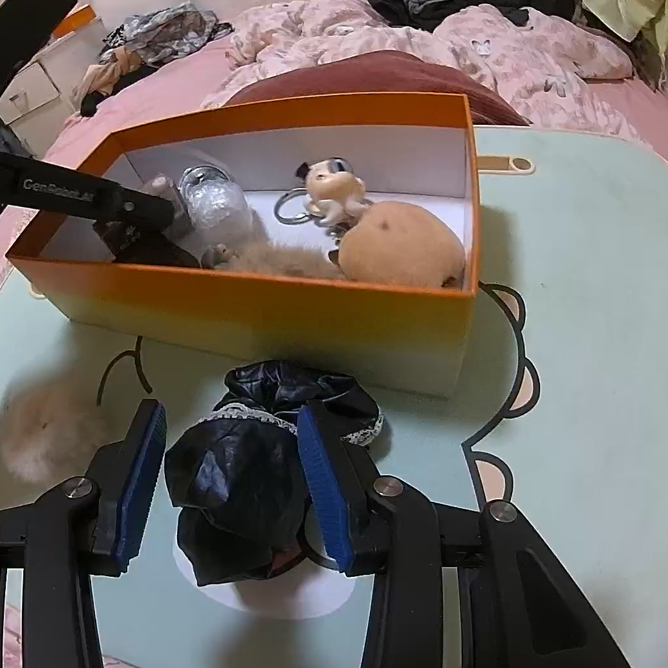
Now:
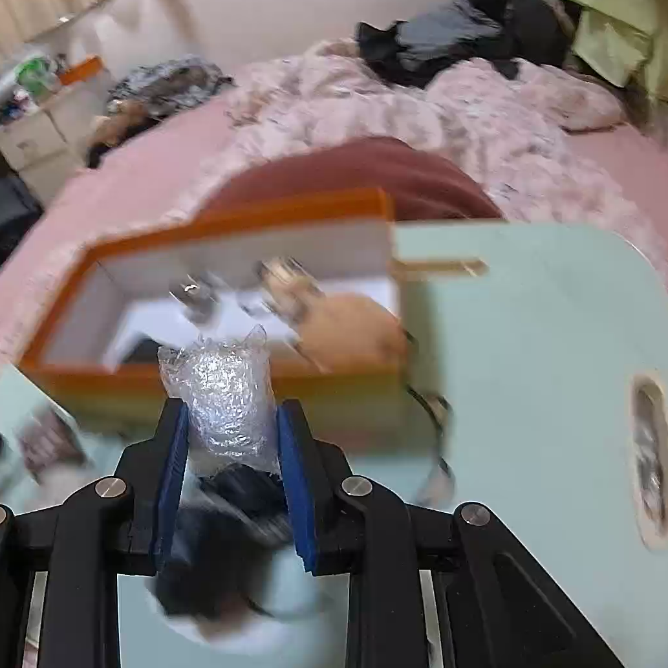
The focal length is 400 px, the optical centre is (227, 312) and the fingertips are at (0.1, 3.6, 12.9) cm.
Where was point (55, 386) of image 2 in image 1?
[58, 284]
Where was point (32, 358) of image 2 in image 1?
[29, 253]
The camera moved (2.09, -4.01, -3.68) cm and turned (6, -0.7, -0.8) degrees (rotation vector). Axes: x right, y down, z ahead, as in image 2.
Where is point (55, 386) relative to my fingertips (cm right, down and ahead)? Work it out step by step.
In image 1: (58, 284)
Lens distortion: too large to triangulate
Depth ≈ 23.8 cm
Right of the camera ≈ -11.1 cm
Down from the camera ≈ 4.8 cm
Offset = (right, down, depth) - fingertips = (-11.1, 4.8, 23.8) - (0.1, 3.6, 12.9) = (-11.2, 1.2, 10.9) cm
Is that point where the fingertips would close? no
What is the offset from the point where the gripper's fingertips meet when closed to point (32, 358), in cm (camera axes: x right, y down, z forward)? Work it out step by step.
In image 1: (29, 253)
Lens distortion: too large to triangulate
Depth ≈ 24.8 cm
Right of the camera ≈ -13.4 cm
Down from the camera ≈ 3.2 cm
Offset = (right, down, depth) - fingertips = (-13.4, 3.2, 24.8) - (0.1, 3.6, 12.9) = (-13.5, -0.4, 11.9) cm
Is that point where the fingertips would close? no
